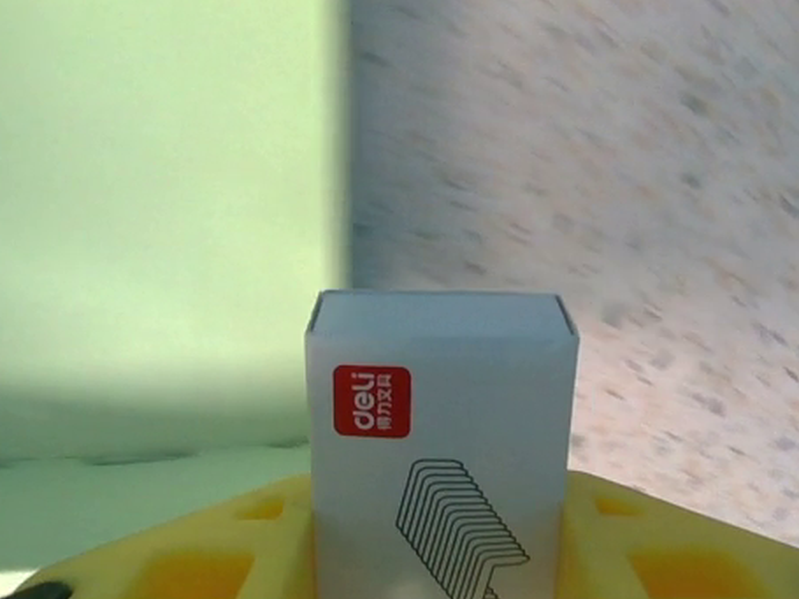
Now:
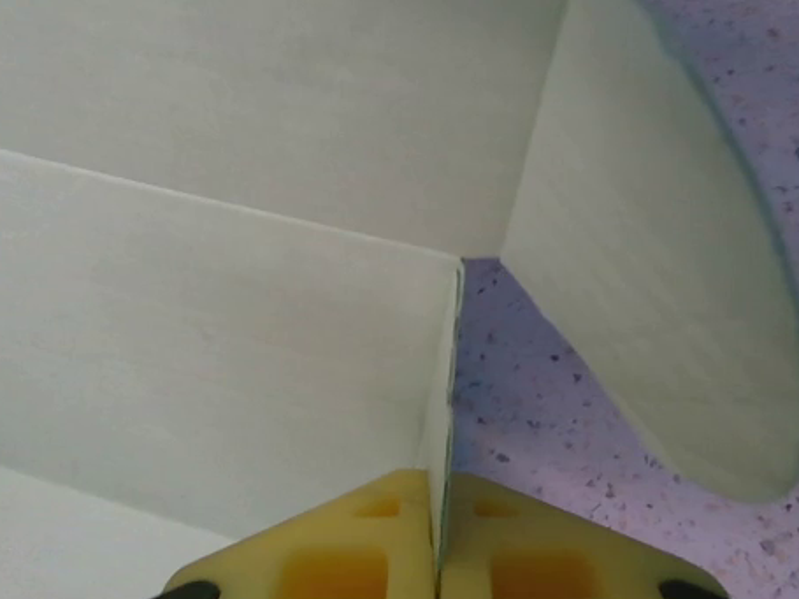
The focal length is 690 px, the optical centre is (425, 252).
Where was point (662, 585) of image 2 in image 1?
on the gripper
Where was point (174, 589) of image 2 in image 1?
on the gripper
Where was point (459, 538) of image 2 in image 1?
on the gripper
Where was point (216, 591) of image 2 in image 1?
on the gripper
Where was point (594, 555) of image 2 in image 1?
on the gripper
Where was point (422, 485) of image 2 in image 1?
on the gripper
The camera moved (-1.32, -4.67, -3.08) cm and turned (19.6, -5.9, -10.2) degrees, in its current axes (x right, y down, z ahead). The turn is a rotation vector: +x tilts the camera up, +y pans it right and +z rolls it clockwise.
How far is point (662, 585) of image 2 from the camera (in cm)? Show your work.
Same point in image 1: it moves with the camera, so can't triangulate
Estimated depth ≈ 6.2 cm
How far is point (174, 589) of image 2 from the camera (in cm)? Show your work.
Same point in image 1: it moves with the camera, so can't triangulate
Estimated depth ≈ 6.3 cm
